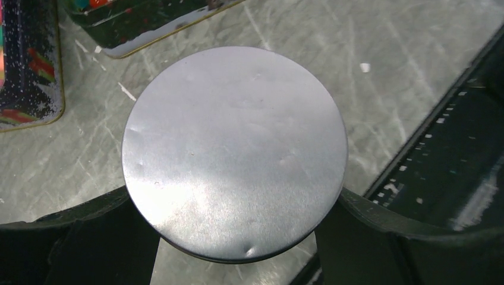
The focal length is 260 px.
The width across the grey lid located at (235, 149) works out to 8.2 centimeters.
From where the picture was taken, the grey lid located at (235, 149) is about 8.9 centimeters away.
